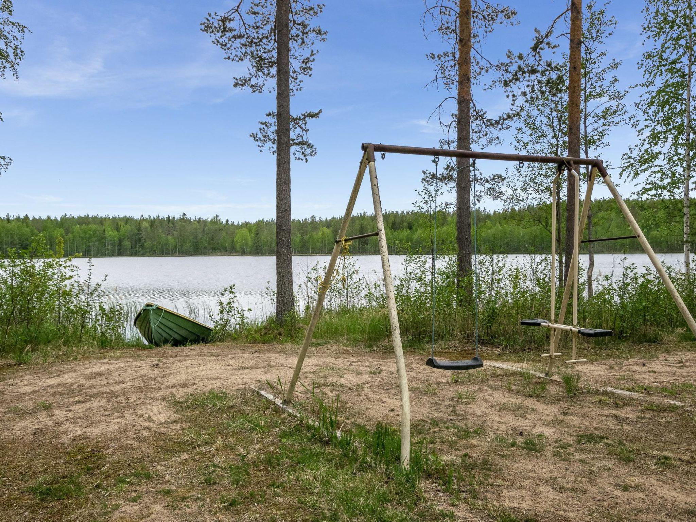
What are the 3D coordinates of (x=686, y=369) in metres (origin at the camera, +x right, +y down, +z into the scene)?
(4.35, 1.39, 6.08)

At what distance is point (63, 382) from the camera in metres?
5.59

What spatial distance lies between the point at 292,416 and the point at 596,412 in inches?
112

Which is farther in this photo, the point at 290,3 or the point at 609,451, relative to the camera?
the point at 290,3

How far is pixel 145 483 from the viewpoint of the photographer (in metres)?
3.07

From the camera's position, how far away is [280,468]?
10.5ft

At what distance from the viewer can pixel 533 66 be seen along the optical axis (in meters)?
9.62

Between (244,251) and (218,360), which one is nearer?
(218,360)

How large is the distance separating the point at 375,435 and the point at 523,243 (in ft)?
32.2

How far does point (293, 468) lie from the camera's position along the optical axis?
10.5 feet

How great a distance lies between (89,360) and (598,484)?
21.7ft

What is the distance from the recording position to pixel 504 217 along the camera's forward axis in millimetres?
13484

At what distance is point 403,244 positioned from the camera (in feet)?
29.2

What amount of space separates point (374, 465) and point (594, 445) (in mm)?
1790

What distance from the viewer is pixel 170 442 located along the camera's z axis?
374cm

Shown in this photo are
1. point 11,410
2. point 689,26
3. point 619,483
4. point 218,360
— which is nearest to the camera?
point 619,483

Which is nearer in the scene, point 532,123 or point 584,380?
point 584,380

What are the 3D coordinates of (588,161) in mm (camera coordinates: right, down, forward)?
(2385, -987, 4707)

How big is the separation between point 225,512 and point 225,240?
243 feet

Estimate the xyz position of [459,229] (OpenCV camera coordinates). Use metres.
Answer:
(2.17, -0.60, 9.20)

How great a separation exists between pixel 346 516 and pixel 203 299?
1497 cm

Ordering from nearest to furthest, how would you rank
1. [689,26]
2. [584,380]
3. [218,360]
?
1. [584,380]
2. [218,360]
3. [689,26]

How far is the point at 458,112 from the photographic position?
932cm
